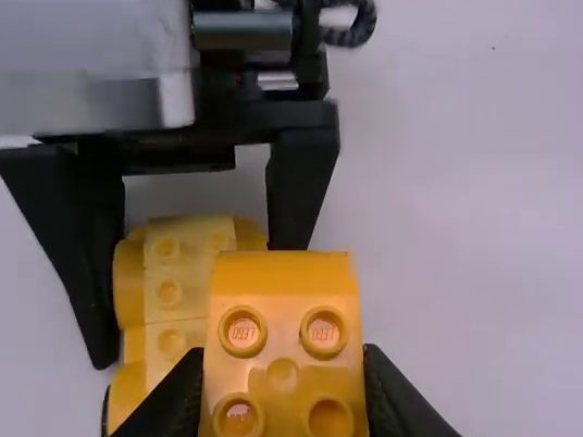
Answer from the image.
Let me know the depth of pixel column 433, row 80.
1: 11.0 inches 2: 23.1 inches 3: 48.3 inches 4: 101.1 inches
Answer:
1: 11.0 inches
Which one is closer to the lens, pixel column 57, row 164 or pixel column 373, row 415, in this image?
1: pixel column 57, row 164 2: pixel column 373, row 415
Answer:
2: pixel column 373, row 415
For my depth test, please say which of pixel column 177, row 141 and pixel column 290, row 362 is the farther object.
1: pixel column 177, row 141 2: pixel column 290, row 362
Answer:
1: pixel column 177, row 141
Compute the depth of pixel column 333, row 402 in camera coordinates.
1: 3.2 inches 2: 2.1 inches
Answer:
1: 3.2 inches
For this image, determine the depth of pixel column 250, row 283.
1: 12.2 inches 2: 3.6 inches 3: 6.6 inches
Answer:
2: 3.6 inches
